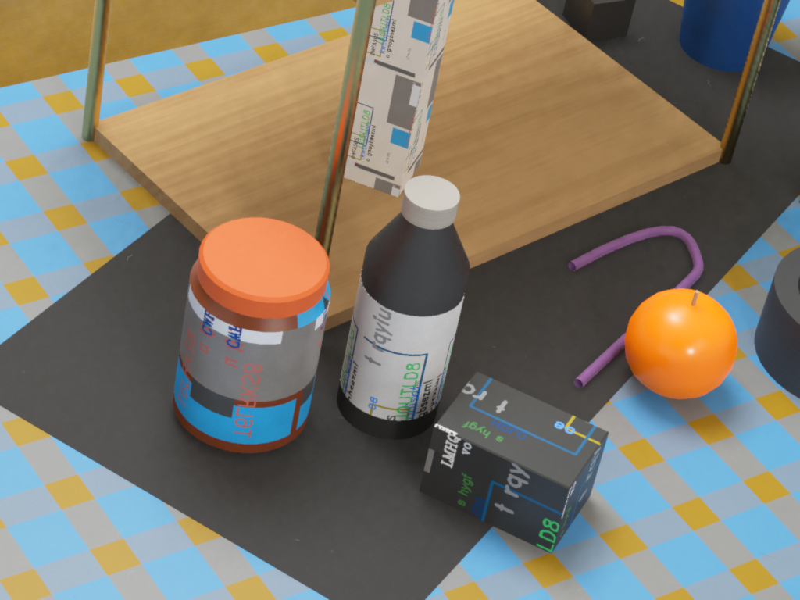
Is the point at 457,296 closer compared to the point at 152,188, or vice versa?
the point at 457,296

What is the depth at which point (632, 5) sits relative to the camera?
1749 millimetres

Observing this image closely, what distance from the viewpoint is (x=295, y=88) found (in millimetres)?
1639

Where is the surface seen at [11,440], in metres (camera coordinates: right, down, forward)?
(-0.211, 0.076, 1.367)

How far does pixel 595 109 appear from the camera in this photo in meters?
1.676

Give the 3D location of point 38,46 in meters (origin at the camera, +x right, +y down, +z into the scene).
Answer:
(-0.285, -0.200, 1.981)

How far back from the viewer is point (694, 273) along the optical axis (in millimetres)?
1566

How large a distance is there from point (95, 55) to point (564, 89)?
1.093 ft

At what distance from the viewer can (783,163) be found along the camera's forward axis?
1682mm

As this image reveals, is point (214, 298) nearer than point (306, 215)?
Yes

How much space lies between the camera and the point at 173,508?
134.7 cm

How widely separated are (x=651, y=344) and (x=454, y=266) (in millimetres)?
156

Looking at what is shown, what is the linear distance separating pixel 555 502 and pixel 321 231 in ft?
0.674

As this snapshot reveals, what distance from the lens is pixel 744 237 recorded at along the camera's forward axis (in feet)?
5.291

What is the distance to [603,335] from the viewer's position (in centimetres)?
151.5

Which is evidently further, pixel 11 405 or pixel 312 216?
pixel 312 216

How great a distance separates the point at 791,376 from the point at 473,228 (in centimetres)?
21.6
